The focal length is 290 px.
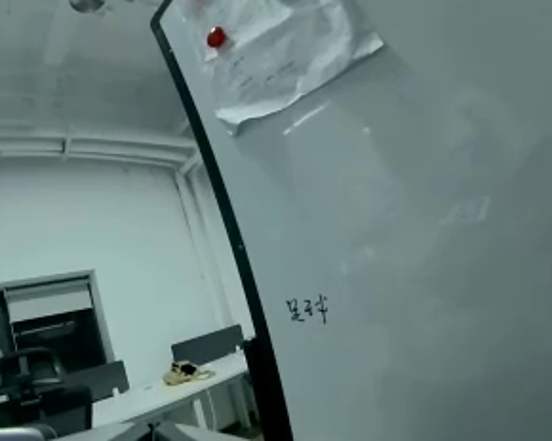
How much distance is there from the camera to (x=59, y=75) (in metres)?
1.989

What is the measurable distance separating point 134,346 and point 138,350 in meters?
0.046

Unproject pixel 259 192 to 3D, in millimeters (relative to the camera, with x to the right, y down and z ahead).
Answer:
(-18, -33, 353)

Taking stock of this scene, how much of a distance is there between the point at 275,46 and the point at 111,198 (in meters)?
2.466

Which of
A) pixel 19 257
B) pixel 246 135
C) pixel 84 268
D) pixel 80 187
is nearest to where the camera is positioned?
pixel 246 135

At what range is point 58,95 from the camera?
6.987 feet

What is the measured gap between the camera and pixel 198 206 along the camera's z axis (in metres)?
2.973

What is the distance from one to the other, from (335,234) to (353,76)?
153mm

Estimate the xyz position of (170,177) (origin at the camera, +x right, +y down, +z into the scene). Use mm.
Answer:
(-1075, -485, 2946)

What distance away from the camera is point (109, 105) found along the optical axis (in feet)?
8.463

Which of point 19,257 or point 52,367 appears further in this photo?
point 19,257

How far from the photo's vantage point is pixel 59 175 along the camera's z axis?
2.031m

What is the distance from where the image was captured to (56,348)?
1.554 metres

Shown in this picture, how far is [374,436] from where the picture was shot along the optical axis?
260 mm

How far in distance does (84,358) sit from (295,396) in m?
2.170

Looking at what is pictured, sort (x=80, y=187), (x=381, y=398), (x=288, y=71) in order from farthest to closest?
(x=80, y=187)
(x=288, y=71)
(x=381, y=398)

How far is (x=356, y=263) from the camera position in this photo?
0.290 metres

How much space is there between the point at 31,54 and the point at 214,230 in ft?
7.642

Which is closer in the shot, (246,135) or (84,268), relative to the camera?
(246,135)

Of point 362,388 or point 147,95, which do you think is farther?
point 147,95

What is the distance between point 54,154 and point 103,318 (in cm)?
142.5

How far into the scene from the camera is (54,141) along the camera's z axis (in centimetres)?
182.9

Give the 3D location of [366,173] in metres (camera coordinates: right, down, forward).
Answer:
(0.084, -0.043, 0.287)
